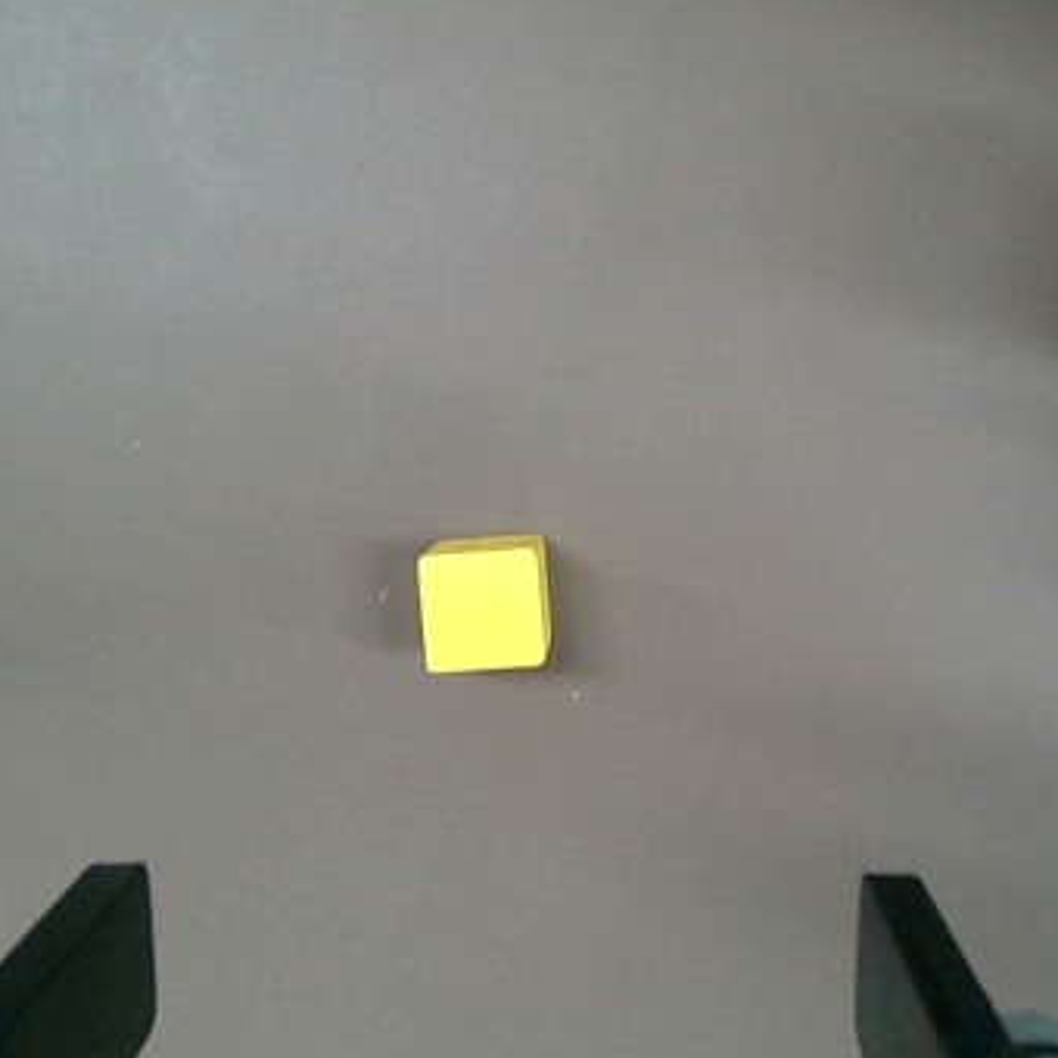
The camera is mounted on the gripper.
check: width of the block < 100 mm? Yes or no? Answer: Yes.
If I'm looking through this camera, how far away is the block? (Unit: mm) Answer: Approx. 494 mm.
